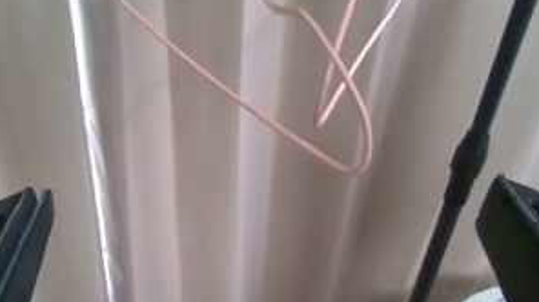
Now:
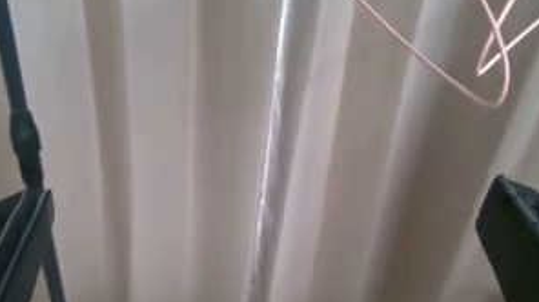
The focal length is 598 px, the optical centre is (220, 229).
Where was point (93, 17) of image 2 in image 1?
out of view
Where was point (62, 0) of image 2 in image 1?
out of view
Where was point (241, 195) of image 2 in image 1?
[78, 256]
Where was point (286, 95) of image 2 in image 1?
[105, 136]
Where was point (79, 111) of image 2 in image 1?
out of view
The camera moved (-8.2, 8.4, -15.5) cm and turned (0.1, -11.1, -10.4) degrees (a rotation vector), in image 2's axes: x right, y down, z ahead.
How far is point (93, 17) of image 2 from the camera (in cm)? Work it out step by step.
Match in image 1: out of view, so can't triangulate
Depth ≈ 88.3 cm
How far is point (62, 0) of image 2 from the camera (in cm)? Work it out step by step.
Match in image 1: out of view, so can't triangulate
Depth ≈ 86.8 cm
